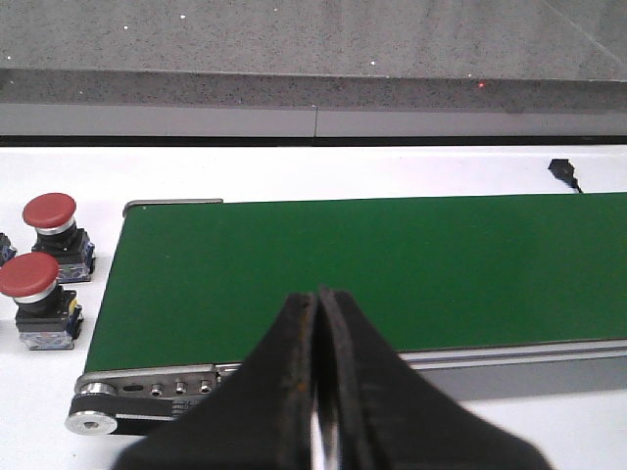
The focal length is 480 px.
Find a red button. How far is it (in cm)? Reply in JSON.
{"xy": [49, 211], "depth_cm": 37.3}
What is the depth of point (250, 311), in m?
0.324
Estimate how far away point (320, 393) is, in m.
0.111
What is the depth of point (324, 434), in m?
0.095
